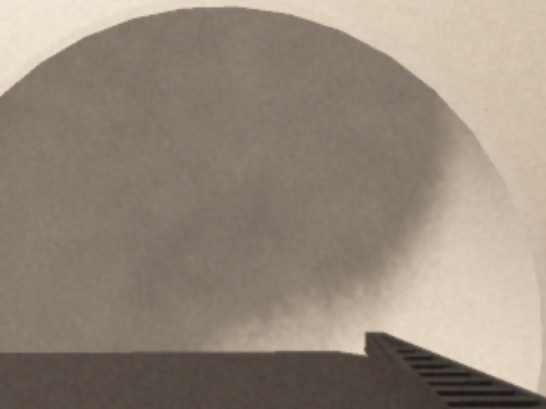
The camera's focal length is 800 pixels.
which of the surface at (284, 33) and the surface at (217, 200) does the camera see from farther away
=> the surface at (217, 200)
If I'm looking through this camera, how far away is the surface at (113, 119)?
=> roughly 25.1 centimeters
How much distance separates the camera from the surface at (95, 115)?
=> roughly 24.7 centimeters
